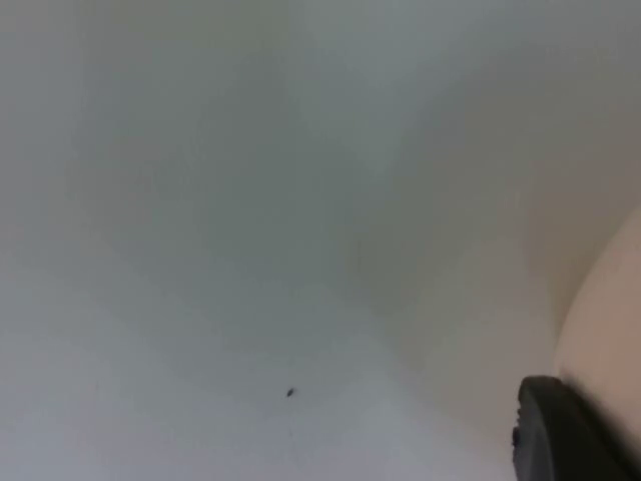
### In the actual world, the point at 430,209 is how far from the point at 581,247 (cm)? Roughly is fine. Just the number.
4

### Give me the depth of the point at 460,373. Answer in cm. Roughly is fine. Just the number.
17

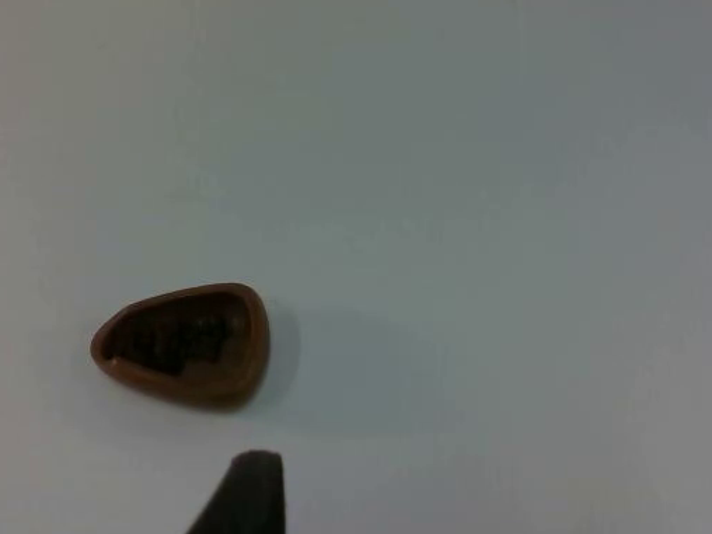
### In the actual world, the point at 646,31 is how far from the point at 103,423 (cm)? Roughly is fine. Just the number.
49

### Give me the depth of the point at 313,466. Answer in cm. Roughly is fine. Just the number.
43

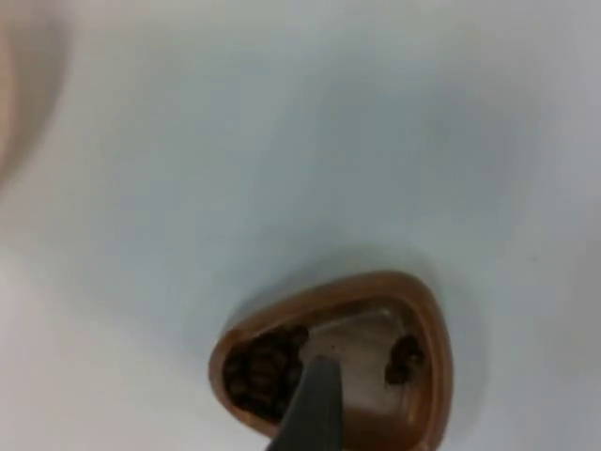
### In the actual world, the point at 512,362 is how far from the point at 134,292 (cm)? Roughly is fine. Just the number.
17

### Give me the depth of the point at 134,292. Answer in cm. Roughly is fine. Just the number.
26

